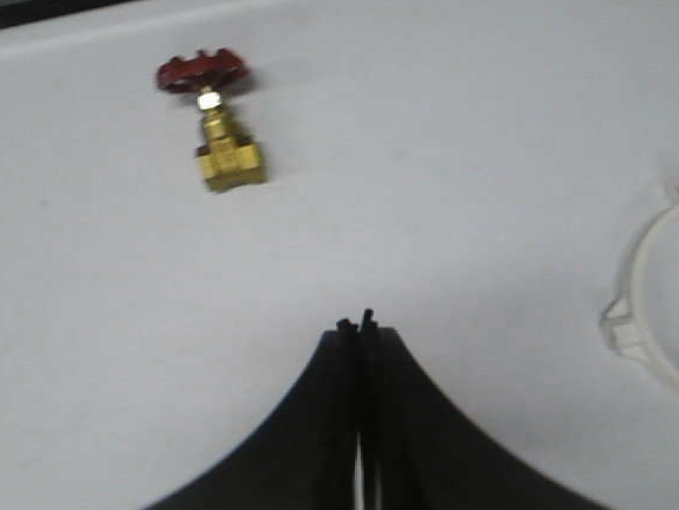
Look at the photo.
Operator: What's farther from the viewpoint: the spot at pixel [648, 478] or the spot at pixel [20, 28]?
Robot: The spot at pixel [20, 28].
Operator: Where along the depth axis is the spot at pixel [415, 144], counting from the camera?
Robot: ~35 cm.
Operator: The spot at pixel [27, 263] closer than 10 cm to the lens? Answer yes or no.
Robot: No.
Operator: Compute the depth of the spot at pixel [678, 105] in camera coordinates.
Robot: ~34 cm.
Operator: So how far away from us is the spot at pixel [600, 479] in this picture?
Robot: ~31 cm.
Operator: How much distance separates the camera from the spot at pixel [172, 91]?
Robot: ~34 cm.
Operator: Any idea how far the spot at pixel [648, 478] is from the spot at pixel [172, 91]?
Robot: ~34 cm.
